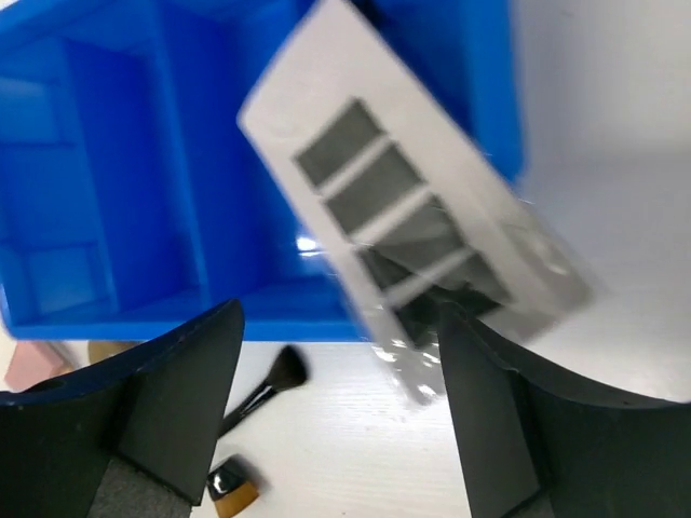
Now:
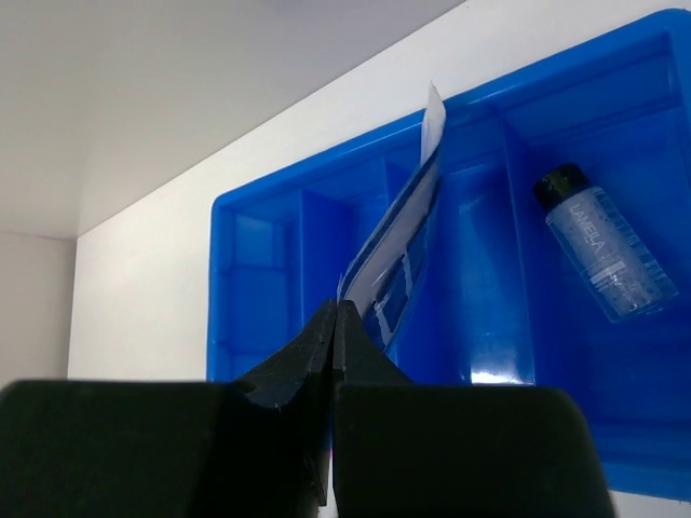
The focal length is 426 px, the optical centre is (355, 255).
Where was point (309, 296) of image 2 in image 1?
[99, 176]
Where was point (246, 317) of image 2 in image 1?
[34, 208]
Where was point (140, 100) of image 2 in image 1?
out of view
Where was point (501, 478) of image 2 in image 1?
on the gripper
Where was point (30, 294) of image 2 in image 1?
out of view
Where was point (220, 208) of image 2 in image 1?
out of view
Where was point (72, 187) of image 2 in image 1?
out of view
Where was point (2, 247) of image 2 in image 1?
out of view
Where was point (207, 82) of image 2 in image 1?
out of view
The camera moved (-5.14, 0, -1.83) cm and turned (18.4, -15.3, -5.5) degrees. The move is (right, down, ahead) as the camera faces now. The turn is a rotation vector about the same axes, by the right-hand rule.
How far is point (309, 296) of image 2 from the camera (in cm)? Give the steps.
In image 1: (99, 176)
Lens distortion: small
Without the rotation = (99, 176) rotated by (-18.4, 15.3, 5.5) degrees = (239, 299)
Parallax in x = 239 - 309 = -70 px
Pixels from centre = 239 - 355 = -116 px
Depth = (focal length × move right - pixels from centre × move ahead) / parallax = (426 × (-5.14) - (-116) × (-1.83)) / (-70) = (-2189.64 - 212.28) / (-70) = -2401.92 / (-70) = 34.3 cm
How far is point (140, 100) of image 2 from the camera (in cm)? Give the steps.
In image 1: out of view, so can't triangulate
Depth by eye ≈ 42.6 cm
